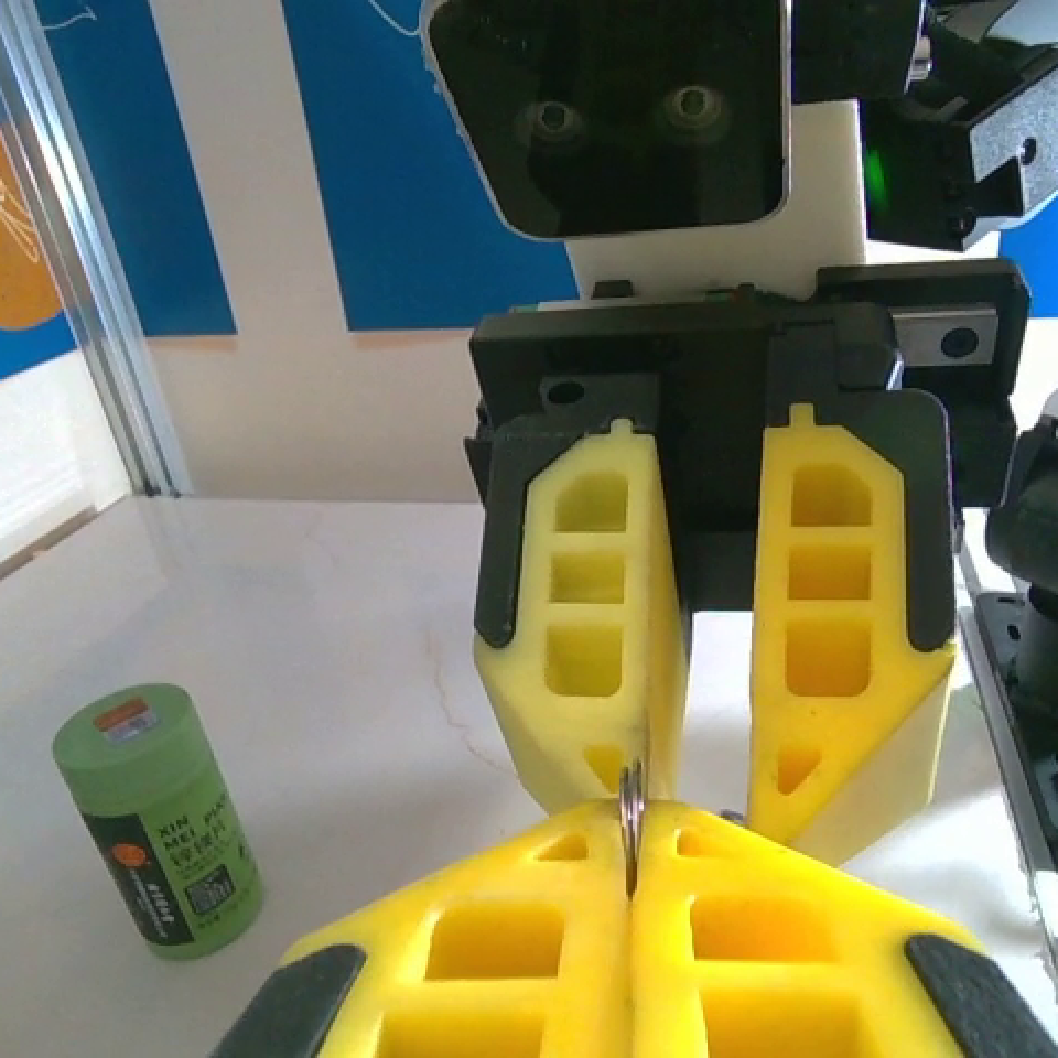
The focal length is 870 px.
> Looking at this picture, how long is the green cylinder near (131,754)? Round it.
About 11 centimetres.
